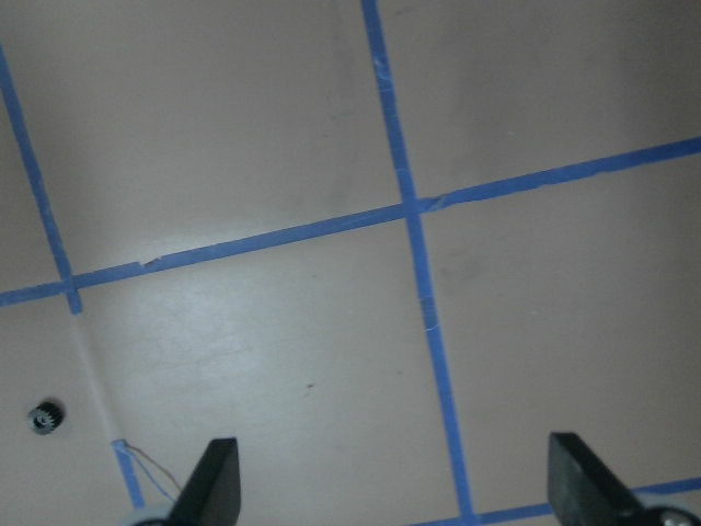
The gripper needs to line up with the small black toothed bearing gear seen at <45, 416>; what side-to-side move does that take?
Left by 9.4 inches
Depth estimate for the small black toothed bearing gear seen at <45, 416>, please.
Approx. 14.7 inches
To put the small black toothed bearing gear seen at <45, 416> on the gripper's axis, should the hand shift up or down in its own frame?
Down
